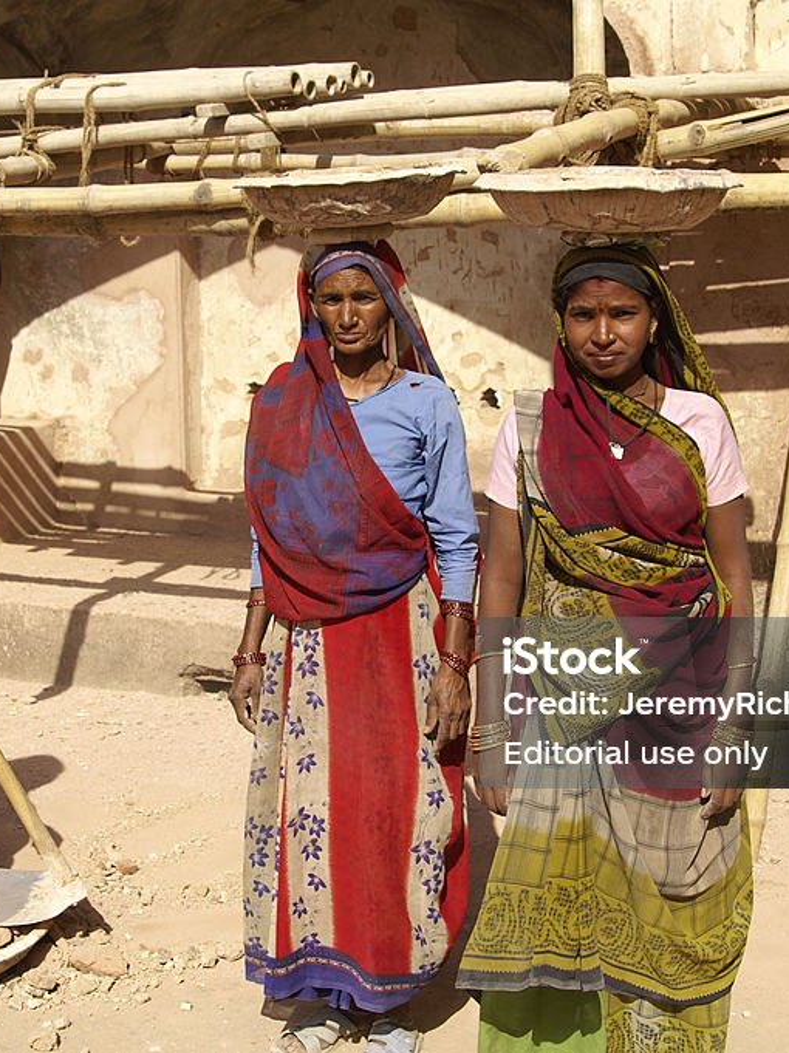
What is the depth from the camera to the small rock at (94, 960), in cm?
404.7
